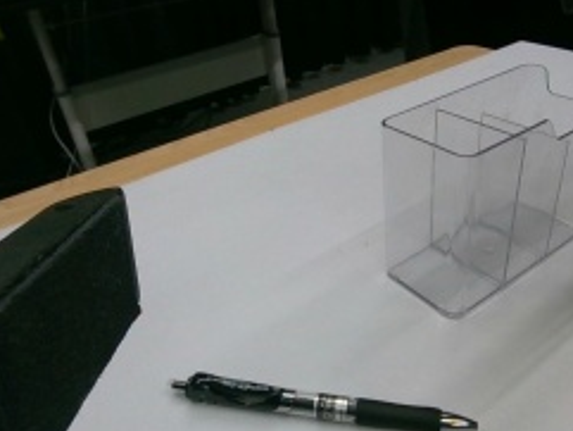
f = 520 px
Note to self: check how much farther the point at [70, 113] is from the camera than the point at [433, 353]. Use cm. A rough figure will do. 144 centimetres.
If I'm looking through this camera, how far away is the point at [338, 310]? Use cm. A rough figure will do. 30 centimetres.
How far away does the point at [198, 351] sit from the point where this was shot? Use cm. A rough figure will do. 29 centimetres.
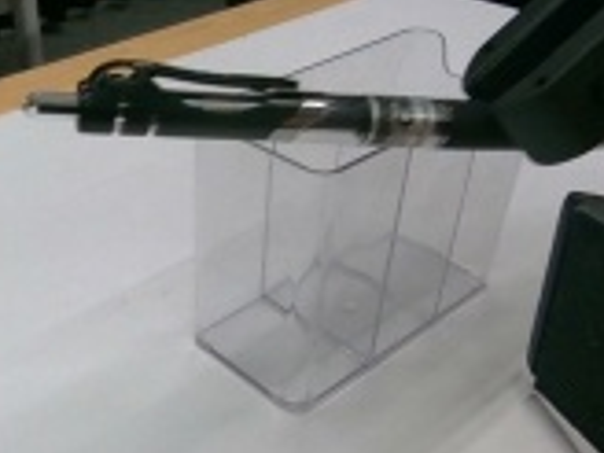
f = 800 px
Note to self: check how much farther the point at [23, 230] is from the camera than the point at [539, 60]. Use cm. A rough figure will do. 18 centimetres.
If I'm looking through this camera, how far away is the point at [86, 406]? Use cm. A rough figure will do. 29 centimetres.
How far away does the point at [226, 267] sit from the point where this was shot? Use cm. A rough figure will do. 30 centimetres.
